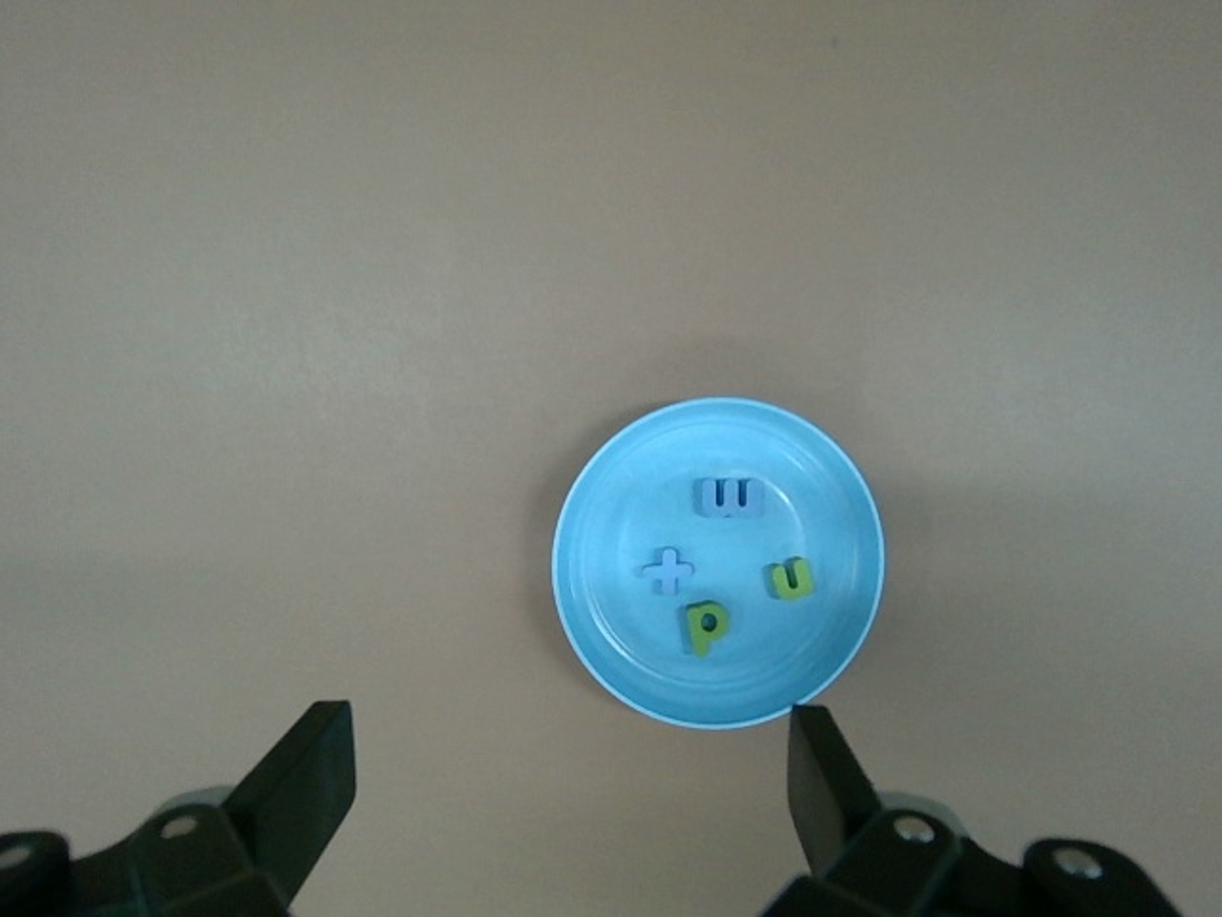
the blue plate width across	199 millimetres
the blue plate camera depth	462 millimetres
